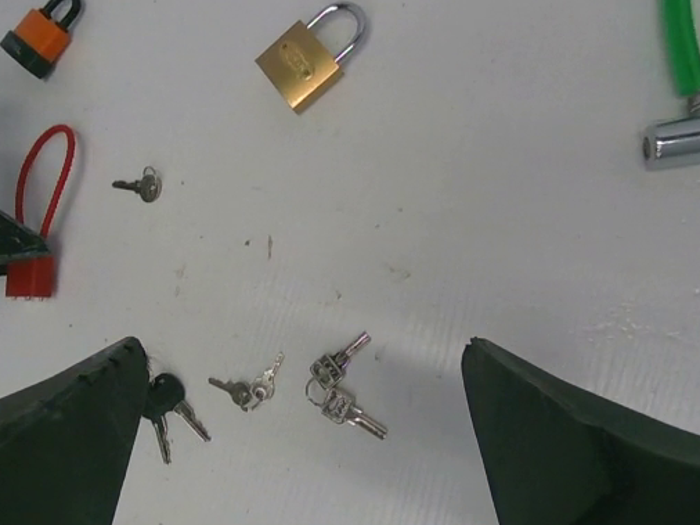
**To slide the brass padlock seen at (298, 64) horizontally in the image until it touches the small silver key seen at (147, 186), which way does the brass padlock seen at (298, 64) move, left or right?
[a] right
[b] left**
b

**After a 180-degree roll of the camera about its lens axis, is the orange padlock seen at (39, 40) pictured to the left or right of the brass padlock seen at (298, 64)?
[a] left
[b] right**
b

**If the orange padlock seen at (39, 40) were pushed sideways until it fit snugly against the small silver key seen at (147, 186), which way would it travel in the photo, right or left?
[a] left
[b] right**
b

**If y increases upward from the bottom of the image, is the y of the brass padlock seen at (298, 64) minus the y of the small silver key seen at (147, 186) positive or negative?
[a] negative
[b] positive**
b

